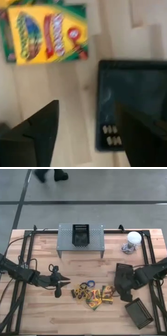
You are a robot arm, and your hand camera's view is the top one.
**Quick one: is the black basket located at (160, 100) leftward of the tool tip? Return JSON.**
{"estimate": false}

**How far ahead of the fingertips, in the direction they point, is the black basket located at (160, 100) in millimetres? Return JSON.**
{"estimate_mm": 115}

